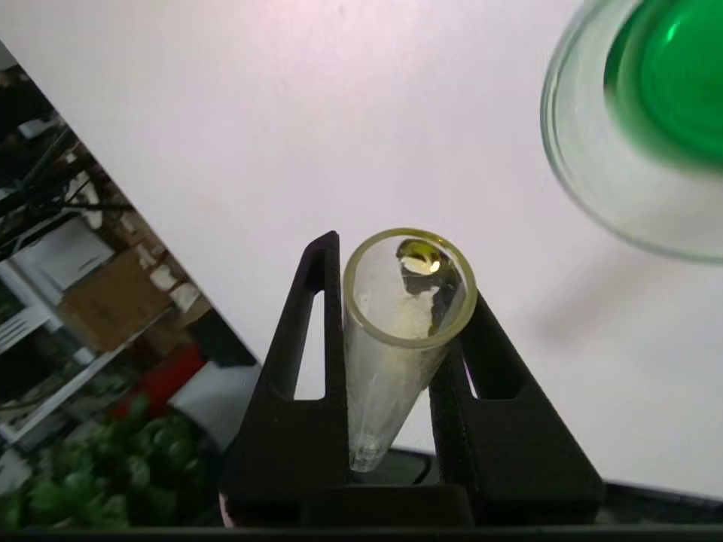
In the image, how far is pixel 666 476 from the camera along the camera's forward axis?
0.870ft

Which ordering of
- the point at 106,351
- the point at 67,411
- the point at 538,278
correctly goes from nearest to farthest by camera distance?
1. the point at 538,278
2. the point at 106,351
3. the point at 67,411

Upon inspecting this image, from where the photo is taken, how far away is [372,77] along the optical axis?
8.65 inches

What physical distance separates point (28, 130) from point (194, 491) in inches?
70.27

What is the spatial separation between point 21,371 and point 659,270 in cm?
301.1

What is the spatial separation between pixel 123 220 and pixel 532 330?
2696 millimetres

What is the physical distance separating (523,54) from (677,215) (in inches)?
3.23

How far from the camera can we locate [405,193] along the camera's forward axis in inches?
9.82

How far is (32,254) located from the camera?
2.34 m

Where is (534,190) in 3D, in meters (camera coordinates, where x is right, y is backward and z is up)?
(0.073, -0.209, 0.034)

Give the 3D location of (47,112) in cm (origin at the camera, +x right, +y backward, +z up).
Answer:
(-122.8, -182.4, 62.1)

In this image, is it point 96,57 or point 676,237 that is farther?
point 96,57

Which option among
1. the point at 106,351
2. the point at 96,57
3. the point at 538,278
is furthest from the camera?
the point at 106,351

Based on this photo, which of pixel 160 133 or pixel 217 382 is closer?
pixel 160 133

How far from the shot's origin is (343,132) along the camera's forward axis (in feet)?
0.82

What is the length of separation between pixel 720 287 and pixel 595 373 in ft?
0.26

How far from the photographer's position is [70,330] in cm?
246.2

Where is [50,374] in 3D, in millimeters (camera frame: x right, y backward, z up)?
(-1693, -2552, -564)

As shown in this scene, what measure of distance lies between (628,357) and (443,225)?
0.11 meters

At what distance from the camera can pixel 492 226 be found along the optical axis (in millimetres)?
232

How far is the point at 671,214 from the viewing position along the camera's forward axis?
18.4cm

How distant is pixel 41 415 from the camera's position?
2389 mm

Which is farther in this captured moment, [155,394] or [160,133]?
[155,394]
